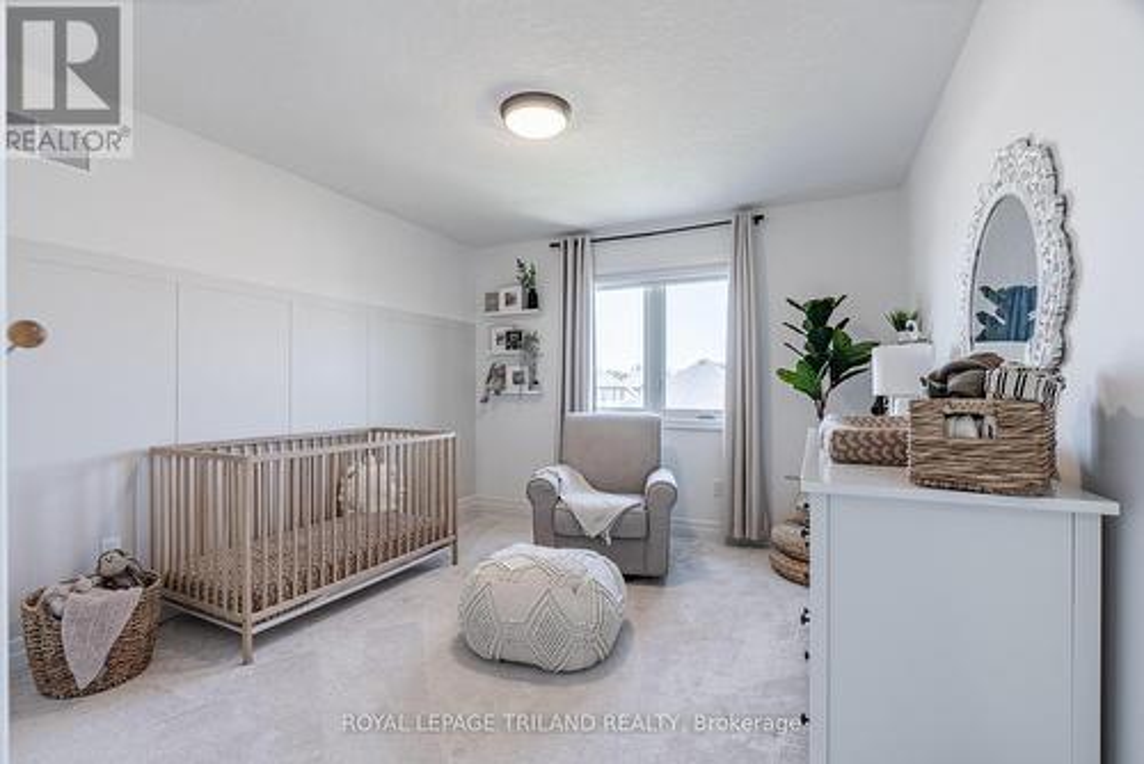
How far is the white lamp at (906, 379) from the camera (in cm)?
210.0
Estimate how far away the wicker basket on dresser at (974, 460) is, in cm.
103.3
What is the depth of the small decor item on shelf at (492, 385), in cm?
471.1
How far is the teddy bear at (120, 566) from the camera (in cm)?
219.8
